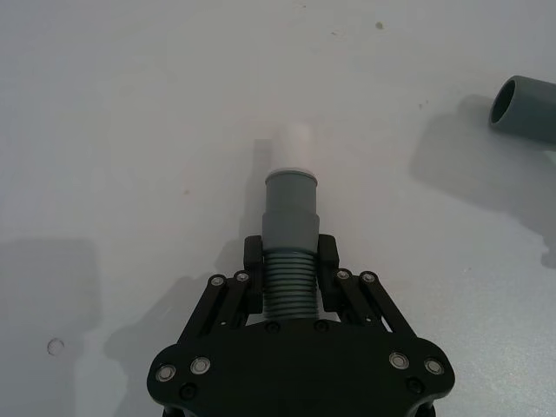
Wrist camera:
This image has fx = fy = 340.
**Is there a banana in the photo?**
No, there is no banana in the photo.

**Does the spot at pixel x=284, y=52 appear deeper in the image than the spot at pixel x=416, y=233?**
yes

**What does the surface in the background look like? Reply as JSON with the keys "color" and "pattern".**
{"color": "white or light grey", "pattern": "plain with a few small marks"}

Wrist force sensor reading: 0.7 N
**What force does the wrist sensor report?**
The wrist sensor reports a force of 0.7 N.

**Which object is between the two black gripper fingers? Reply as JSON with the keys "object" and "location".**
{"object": "grey ribbed tube with a white tip", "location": "between the two black gripper fingers"}

